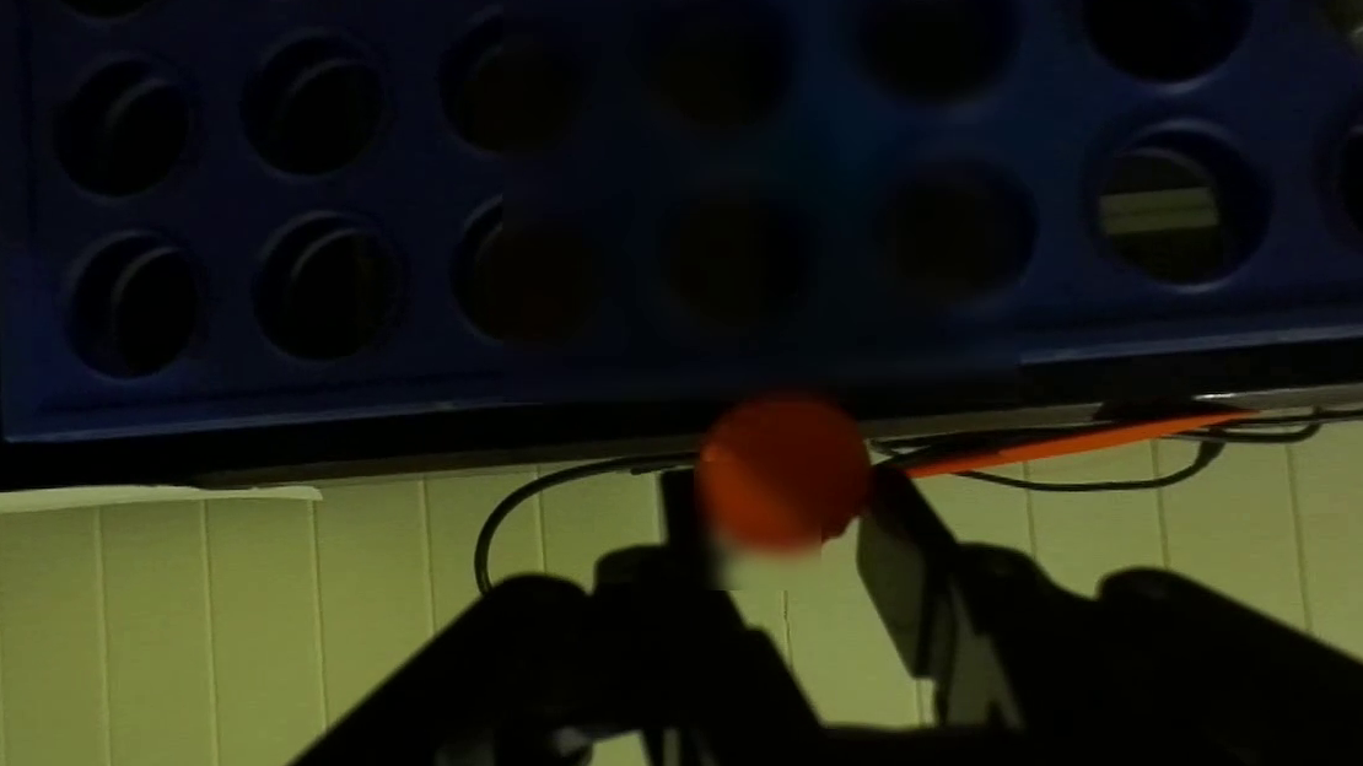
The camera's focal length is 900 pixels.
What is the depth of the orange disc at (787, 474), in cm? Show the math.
Actual size: about 2.9 cm
Edges: (696, 474), (869, 474)
Size in the image = 869 - 696 = 173 px
Depth = focal length * actual size / size in the image = 900 * 2.9 / 173 = 15.1 cm
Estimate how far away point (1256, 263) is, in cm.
13.6
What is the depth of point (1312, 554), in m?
0.561
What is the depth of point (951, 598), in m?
0.124
